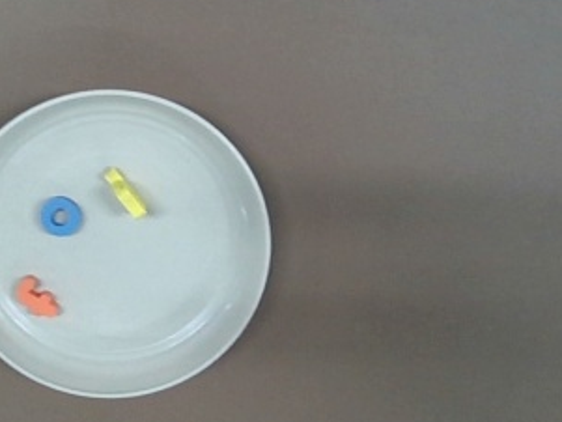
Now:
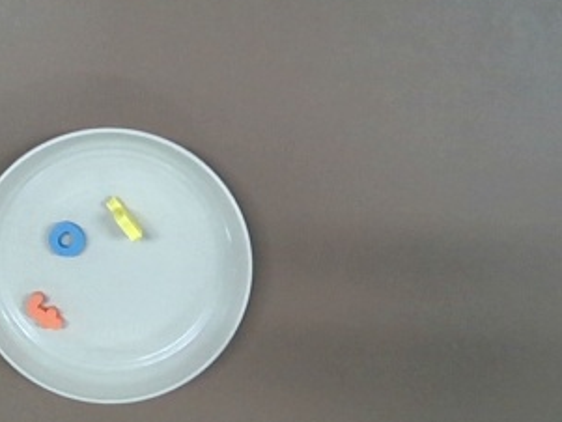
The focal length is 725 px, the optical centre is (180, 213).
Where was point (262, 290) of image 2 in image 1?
[279, 270]
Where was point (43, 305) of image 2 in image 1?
[36, 290]
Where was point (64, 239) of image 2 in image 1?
[58, 217]
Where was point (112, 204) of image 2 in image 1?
[112, 176]
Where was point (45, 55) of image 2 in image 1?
[32, 5]
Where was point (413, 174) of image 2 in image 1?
[449, 139]
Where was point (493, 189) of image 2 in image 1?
[537, 154]
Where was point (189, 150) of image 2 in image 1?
[198, 114]
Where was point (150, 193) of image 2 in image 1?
[154, 163]
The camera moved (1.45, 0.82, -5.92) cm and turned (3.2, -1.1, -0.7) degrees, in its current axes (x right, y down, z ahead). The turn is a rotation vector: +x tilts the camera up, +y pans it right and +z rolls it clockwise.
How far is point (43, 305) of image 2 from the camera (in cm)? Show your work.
Match in image 1: (36, 290)
Lens distortion: small
Without the rotation = (36, 290) rotated by (-3.2, 1.1, 0.7) degrees = (48, 329)
Shift in y = 329 - 305 = 24 px
Pixels from centre = 329 - 213 = 116 px
Depth = (focal length · move down - pixels from centre · move ahead) / shift = (725 · 0.82 - 116 · (-5.92)) / 24 = (594.5 - (-686.72)) / 24 = 1281.22 / 24 = 53.4 cm
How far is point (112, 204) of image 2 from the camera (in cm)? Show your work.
Match in image 1: (112, 176)
Lens distortion: small
Without the rotation = (112, 176) rotated by (-3.2, 1.1, 0.7) degrees = (126, 216)
Shift in x = 126 - 112 = 14 px
Pixels from centre = 126 - 180 = -54 px
Depth = (focal length · move right - pixels from centre · move ahead) / shift = (725 · 1.45 - (-54) · (-5.92)) / 14 = (1051.25 - 319.68) / 14 = 731.57 / 14 = 52.3 cm
